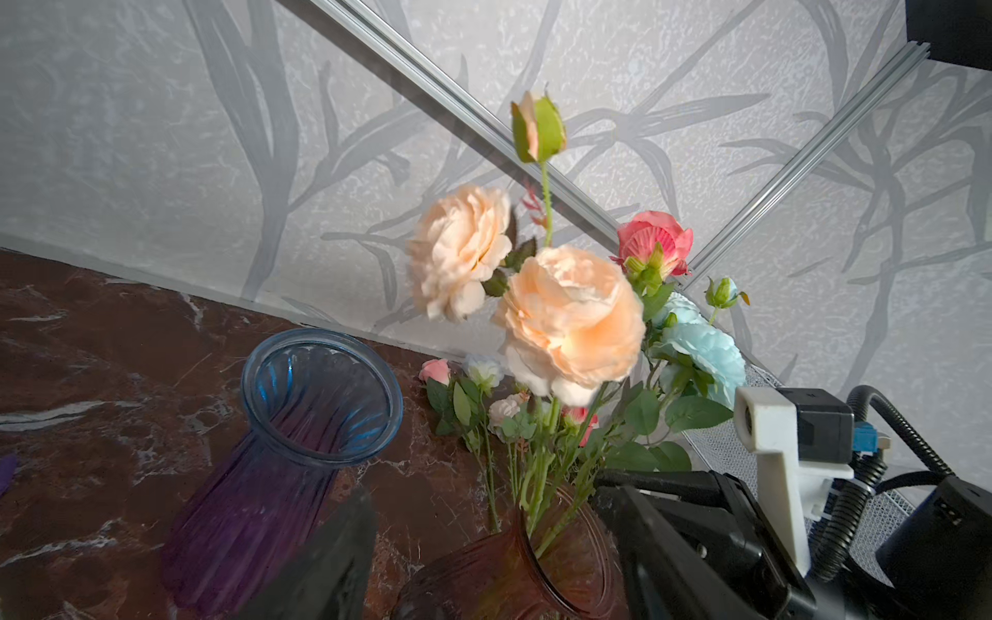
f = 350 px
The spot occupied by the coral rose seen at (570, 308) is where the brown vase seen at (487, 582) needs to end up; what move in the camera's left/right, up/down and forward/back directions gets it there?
Right 4.0 cm, up 20.9 cm, back 12.6 cm
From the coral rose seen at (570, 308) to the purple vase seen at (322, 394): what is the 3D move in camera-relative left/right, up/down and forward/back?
Left 16.5 cm, down 6.2 cm, forward 10.9 cm
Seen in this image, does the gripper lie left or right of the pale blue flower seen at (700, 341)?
Left
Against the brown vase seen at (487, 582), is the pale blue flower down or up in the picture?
Up
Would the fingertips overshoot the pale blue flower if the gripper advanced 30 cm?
Yes
